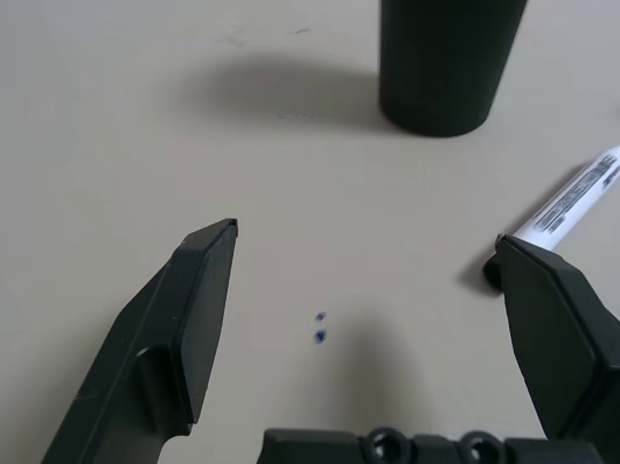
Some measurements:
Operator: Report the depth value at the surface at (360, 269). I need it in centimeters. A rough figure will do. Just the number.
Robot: 18
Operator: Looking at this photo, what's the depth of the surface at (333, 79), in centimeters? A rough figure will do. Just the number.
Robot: 28
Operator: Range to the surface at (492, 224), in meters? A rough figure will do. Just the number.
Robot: 0.19
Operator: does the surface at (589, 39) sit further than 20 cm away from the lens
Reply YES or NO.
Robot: YES
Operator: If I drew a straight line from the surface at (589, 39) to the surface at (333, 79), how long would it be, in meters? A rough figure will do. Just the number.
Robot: 0.17
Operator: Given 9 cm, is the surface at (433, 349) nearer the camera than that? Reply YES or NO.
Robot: NO
